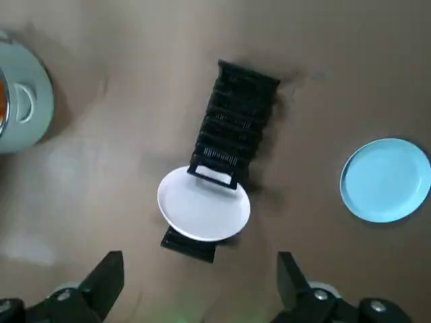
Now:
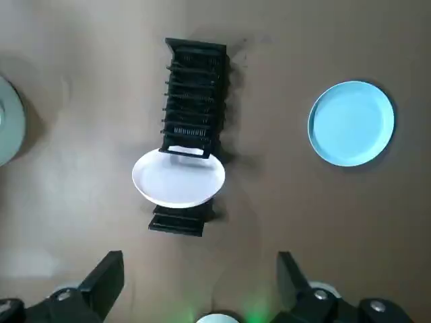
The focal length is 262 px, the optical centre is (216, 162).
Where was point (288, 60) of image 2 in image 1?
[336, 104]
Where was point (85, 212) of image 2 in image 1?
[96, 212]
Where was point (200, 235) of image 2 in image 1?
[210, 261]
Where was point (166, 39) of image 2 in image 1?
[220, 61]
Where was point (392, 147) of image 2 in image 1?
[421, 213]
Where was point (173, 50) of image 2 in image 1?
[222, 70]
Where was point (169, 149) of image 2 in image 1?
[197, 170]
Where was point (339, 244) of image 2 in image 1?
[345, 294]
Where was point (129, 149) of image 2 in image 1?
[154, 158]
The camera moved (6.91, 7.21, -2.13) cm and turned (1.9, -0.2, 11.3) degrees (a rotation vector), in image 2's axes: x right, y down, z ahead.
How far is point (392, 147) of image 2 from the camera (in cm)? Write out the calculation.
Same point in image 1: (421, 213)
Lens distortion: small
Without the rotation = (421, 213) rotated by (-1.9, 0.2, -11.3) degrees = (430, 180)
Shift in x = 430 - 392 = 38 px
Pixels from centre = 430 - 216 = 214 px
Depth = (focal length * move right - pixels from centre * move ahead) / shift = (262 * 6.91 - 214 * (-2.13)) / 38 = (1810.42 - (-455.82)) / 38 = 2266.24 / 38 = 59.6 cm
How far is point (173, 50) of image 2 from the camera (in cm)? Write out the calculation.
Same point in image 1: (222, 70)
Lens distortion: small
Without the rotation = (222, 70) rotated by (-1.9, 0.2, -11.3) degrees = (206, 80)
Shift in x = 206 - 173 = 33 px
Pixels from centre = 206 - 216 = -10 px
Depth = (focal length * move right - pixels from centre * move ahead) / shift = (262 * 6.91 - (-10) * (-2.13)) / 33 = (1810.42 - 21.3) / 33 = 1789.12 / 33 = 54.2 cm
